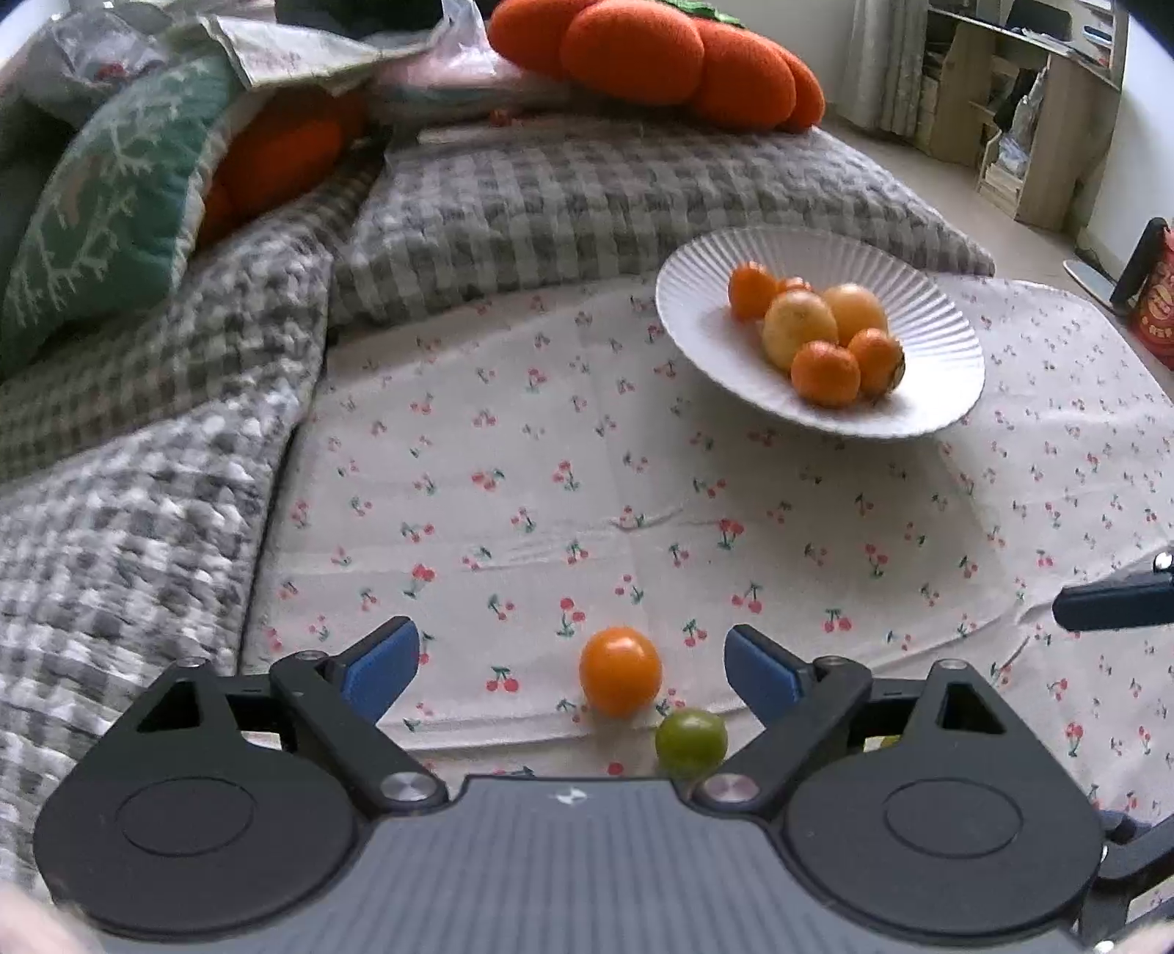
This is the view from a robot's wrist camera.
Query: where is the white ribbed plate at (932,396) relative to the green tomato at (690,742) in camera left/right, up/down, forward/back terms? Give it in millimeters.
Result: 162 mm right, 149 mm up, 72 mm forward.
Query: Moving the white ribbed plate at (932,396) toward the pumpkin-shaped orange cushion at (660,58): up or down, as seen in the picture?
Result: Up.
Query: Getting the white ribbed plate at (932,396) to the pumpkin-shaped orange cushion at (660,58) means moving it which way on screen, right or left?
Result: Left.
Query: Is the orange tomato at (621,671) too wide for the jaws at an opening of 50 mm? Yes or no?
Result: No.
